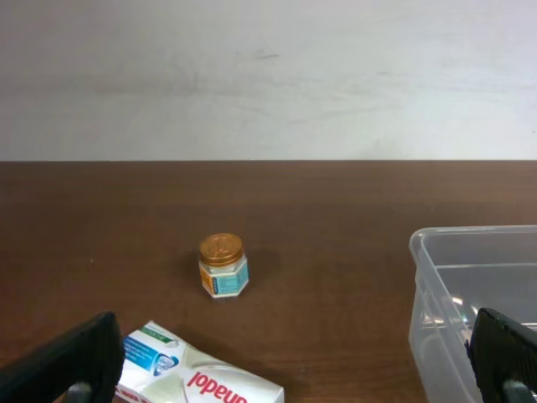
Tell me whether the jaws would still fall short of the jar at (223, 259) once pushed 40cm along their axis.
nope
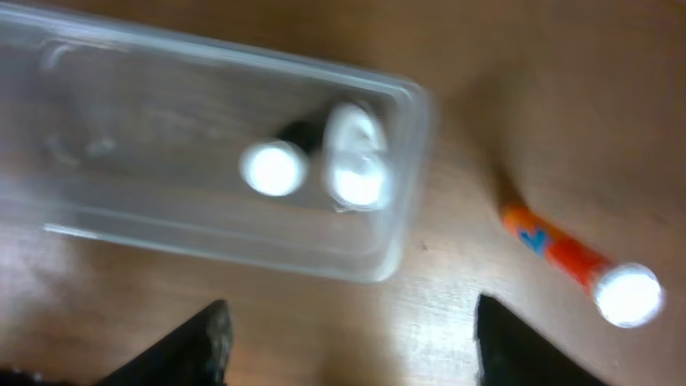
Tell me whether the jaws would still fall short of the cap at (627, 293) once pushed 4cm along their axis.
yep
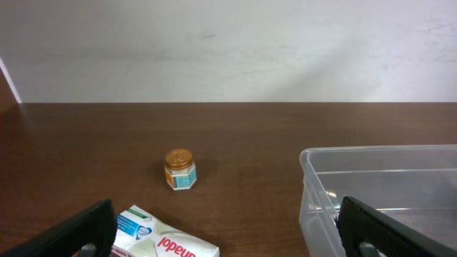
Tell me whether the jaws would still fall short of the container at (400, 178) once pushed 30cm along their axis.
nope
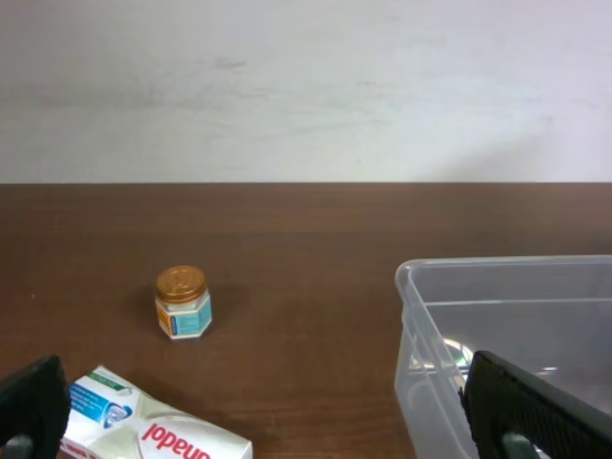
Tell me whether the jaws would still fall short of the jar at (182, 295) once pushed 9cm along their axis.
yep
